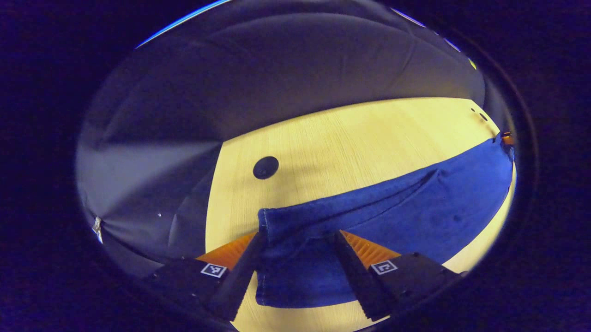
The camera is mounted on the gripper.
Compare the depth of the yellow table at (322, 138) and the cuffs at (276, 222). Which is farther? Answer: The yellow table.
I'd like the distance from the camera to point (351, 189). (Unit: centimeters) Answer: About 21.3 cm.
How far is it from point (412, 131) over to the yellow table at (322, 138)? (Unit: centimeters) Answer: About 20.4 cm.
